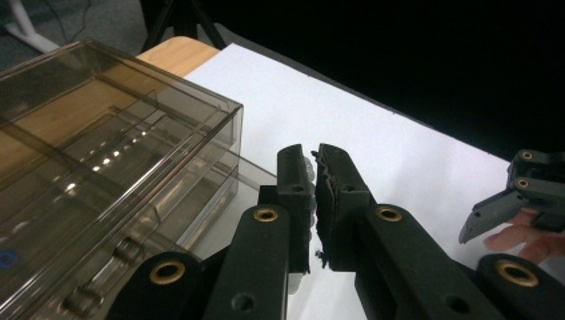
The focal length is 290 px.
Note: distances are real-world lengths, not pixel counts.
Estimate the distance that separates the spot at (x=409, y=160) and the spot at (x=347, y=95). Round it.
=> 12 cm
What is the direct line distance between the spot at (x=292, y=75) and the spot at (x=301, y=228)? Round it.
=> 35 cm
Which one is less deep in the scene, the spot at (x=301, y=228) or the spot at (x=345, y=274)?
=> the spot at (x=301, y=228)
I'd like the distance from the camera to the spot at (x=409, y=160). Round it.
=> 33 cm
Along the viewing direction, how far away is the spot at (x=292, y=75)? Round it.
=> 40 cm
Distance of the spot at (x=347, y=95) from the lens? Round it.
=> 39 cm
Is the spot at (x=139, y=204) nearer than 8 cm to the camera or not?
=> nope
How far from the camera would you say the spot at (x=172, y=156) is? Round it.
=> 15 cm
